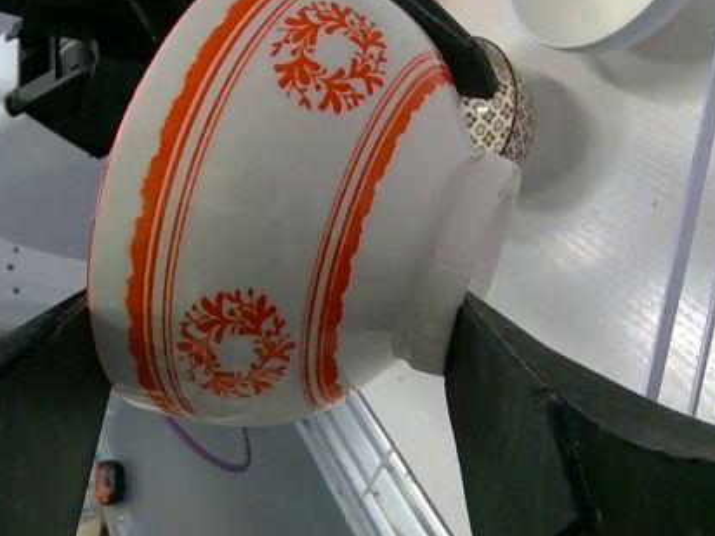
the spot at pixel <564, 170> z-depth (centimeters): 47.4
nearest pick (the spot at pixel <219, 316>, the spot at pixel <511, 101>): spot at pixel <219, 316>
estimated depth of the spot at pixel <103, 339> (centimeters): 12.5
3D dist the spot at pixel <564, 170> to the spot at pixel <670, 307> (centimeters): 18.4
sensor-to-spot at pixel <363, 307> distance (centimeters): 12.7
